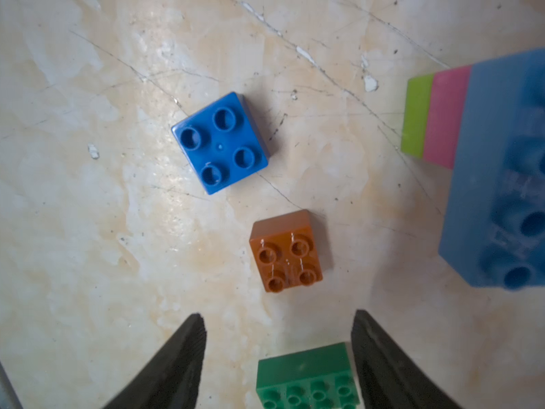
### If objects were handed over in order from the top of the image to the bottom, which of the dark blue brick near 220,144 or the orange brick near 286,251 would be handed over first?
The dark blue brick.

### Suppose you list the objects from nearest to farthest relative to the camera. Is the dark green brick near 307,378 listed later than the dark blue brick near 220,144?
Yes.

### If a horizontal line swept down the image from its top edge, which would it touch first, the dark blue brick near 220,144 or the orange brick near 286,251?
The dark blue brick.

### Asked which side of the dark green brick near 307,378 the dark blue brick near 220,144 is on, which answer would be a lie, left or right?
Right.

